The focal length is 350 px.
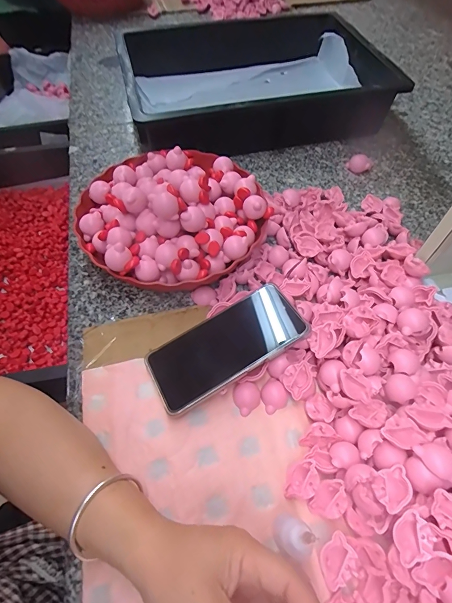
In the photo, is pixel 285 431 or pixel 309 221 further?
pixel 309 221

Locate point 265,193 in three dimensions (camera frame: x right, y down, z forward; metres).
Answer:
(0.060, -0.164, 0.532)

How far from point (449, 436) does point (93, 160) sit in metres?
0.586

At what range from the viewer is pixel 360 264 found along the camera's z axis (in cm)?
42.3

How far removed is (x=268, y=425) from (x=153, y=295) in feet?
0.672

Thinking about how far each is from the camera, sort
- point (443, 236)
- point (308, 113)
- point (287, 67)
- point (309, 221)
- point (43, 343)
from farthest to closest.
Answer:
1. point (287, 67)
2. point (43, 343)
3. point (308, 113)
4. point (309, 221)
5. point (443, 236)

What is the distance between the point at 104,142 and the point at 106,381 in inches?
16.37

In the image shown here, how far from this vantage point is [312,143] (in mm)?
601

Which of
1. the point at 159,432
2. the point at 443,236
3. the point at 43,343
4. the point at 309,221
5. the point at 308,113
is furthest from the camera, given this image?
the point at 43,343

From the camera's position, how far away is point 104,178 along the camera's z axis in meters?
0.472

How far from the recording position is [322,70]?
0.719 meters

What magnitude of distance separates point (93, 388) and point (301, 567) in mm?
248

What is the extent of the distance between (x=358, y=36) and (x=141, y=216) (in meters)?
0.550

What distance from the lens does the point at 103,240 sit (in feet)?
1.322

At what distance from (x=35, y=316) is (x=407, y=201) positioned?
67.5 cm

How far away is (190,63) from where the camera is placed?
0.707 metres

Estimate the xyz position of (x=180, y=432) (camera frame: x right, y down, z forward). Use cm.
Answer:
(-4.4, 12.7, 34.1)

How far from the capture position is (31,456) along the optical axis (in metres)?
0.284

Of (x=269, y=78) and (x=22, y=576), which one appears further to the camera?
(x=269, y=78)

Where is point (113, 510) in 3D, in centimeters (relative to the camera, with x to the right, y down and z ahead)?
(-8.0, 14.9, 25.1)

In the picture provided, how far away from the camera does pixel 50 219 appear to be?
0.785 metres

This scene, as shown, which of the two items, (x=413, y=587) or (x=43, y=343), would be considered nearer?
(x=413, y=587)

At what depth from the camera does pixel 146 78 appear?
0.651 m
